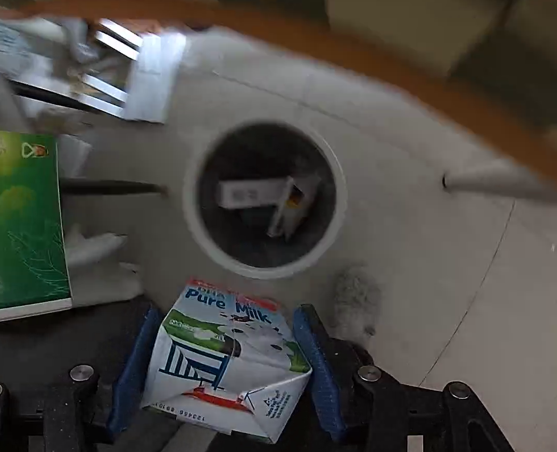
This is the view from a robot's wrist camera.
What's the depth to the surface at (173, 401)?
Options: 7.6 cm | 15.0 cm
7.6 cm
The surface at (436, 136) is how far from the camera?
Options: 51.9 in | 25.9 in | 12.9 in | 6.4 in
25.9 in
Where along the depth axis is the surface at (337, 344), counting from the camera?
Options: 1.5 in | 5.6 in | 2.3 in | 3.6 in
3.6 in
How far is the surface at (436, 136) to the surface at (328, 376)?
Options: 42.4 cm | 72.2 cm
72.2 cm
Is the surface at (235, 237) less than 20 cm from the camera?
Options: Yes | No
No
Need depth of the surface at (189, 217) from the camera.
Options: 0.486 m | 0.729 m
0.486 m
